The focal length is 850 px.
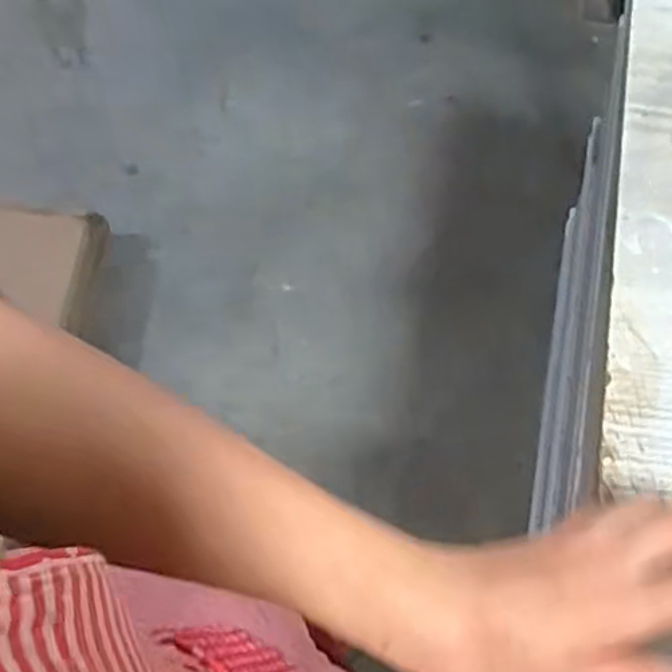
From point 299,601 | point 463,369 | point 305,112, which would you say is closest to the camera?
point 299,601

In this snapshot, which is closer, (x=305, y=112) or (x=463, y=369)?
(x=463, y=369)

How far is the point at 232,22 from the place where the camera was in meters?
1.833

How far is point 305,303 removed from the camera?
5.042 ft

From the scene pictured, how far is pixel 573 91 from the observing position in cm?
163.7

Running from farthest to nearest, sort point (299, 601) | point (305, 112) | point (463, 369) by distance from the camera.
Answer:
point (305, 112) → point (463, 369) → point (299, 601)

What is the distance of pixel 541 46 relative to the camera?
1690mm

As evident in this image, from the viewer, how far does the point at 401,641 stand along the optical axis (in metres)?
0.292

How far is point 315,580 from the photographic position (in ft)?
0.964

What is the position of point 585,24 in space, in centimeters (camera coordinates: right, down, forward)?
(49.1, -59.3, 169.0)

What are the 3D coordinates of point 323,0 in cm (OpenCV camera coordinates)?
(-0.6, -65.1, 183.5)

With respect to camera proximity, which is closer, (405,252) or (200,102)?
(405,252)

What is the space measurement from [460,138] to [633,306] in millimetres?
1248

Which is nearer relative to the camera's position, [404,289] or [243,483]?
[243,483]

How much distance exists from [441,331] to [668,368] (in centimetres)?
106.0

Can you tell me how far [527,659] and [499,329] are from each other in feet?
4.016

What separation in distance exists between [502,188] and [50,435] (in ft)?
4.541

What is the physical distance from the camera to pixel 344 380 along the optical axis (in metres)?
1.500

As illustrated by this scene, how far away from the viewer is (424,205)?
1.605 meters

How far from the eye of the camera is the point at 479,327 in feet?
4.891

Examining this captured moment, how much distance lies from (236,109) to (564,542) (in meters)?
1.526

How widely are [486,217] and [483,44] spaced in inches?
14.63

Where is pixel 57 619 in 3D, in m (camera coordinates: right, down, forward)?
(-0.064, 0.067, 0.204)
